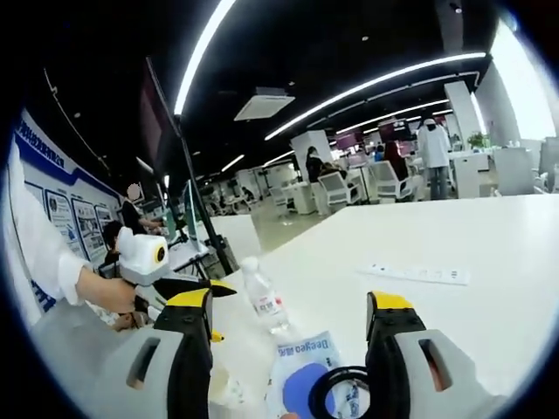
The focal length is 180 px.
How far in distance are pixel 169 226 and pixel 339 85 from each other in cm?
395.5

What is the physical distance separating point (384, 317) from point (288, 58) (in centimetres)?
301.5

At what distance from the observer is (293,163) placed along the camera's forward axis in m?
5.46

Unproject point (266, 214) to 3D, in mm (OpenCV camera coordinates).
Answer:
(-602, 65, 5247)

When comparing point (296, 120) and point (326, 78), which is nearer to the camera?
point (326, 78)

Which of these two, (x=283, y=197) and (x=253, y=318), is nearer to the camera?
(x=253, y=318)

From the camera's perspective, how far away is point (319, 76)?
266.4 centimetres

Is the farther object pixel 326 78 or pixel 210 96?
pixel 326 78

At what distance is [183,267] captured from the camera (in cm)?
52.8

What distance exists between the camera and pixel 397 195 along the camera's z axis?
2.27 meters

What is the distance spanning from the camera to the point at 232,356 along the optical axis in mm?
278

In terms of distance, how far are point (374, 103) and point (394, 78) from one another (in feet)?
4.74

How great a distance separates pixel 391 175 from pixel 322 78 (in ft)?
7.33

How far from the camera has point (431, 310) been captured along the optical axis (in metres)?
0.23

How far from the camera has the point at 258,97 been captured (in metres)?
2.58

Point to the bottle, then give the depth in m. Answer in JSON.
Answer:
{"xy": [265, 299], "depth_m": 0.307}

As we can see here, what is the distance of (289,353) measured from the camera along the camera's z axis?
0.831ft

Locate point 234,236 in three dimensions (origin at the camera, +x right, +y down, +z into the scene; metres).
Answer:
(-0.622, 0.282, 2.069)
